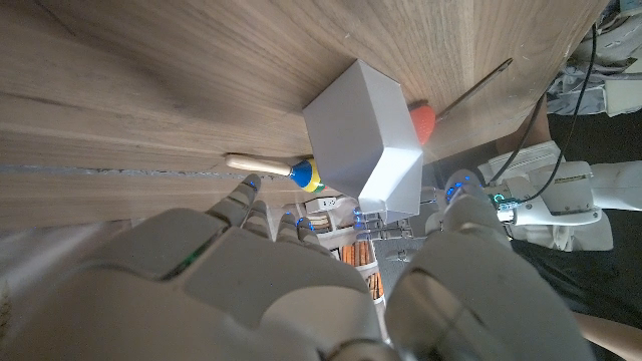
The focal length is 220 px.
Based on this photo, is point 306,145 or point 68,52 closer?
point 68,52

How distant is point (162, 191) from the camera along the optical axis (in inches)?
14.04

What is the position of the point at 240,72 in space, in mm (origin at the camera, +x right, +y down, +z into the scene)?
(-64, -81, 169)

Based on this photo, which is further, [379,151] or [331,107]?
[331,107]

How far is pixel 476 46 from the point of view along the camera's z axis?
21.3 cm

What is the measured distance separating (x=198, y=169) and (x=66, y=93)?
0.176 meters

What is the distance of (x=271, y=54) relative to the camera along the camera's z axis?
161mm

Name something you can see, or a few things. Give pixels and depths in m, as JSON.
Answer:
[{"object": "carton", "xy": [362, 130], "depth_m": 0.185}]

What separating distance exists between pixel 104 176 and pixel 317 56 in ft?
0.924

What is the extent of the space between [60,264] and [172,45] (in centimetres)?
46.0

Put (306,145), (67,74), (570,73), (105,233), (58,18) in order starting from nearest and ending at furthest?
(58,18) → (67,74) → (306,145) → (105,233) → (570,73)

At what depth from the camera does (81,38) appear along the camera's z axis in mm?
118

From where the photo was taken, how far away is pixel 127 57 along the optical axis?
5.28 inches

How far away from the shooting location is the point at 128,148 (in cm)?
22.2

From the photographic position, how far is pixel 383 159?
0.182 metres

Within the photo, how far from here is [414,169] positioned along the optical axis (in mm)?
226

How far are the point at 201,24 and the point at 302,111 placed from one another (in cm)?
12.5

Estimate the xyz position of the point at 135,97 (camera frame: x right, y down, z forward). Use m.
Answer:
(-0.139, -0.061, 0.165)
